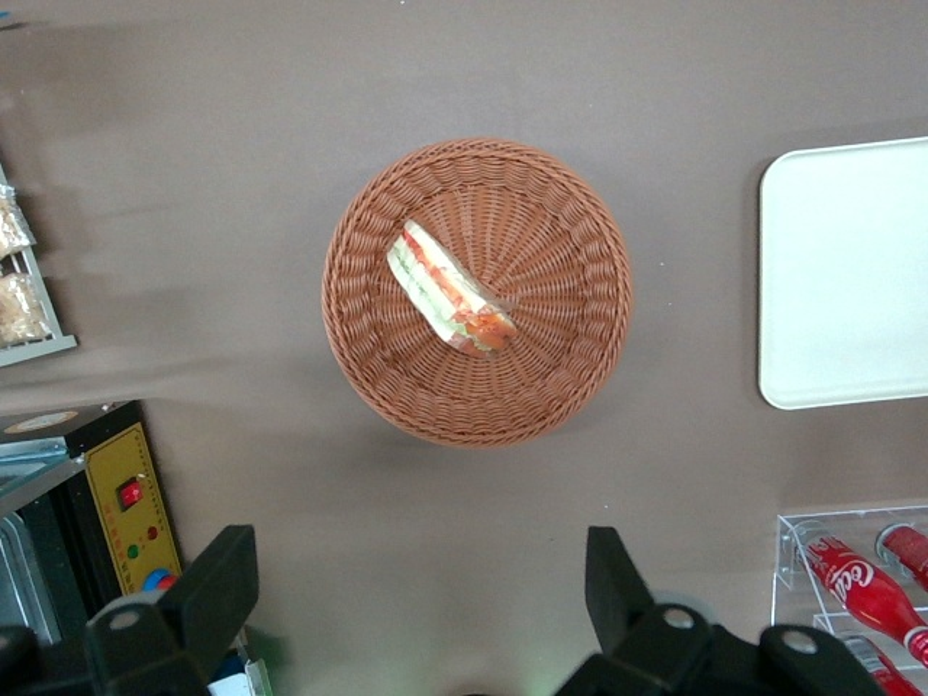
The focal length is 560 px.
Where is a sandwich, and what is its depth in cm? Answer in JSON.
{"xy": [451, 287], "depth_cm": 47.6}
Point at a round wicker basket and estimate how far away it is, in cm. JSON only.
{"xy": [566, 377], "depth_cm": 57.0}
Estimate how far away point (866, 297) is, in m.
0.580
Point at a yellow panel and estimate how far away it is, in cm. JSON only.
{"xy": [123, 500], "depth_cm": 55.8}
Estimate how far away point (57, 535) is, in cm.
49.4
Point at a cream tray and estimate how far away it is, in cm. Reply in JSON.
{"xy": [848, 277], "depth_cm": 57.5}
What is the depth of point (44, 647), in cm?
10.3
